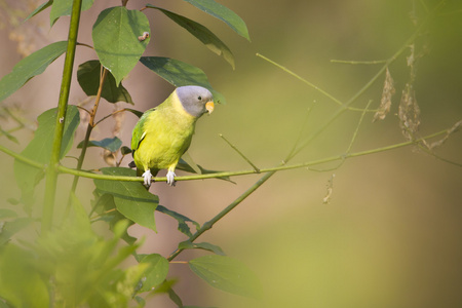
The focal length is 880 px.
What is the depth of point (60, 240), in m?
0.736
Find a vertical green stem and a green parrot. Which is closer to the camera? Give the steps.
Vertical green stem: pixel (87, 137), depth ≈ 130.6 cm
Green parrot: pixel (168, 131), depth ≈ 159.1 cm
Compare the depths: 130.6 < 159.1
Closer to the camera: vertical green stem
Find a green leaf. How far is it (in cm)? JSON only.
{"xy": [44, 149], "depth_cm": 122.0}
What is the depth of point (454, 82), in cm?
214.3
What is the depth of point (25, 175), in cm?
120.2
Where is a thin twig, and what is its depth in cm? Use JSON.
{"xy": [308, 83], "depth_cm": 115.7}
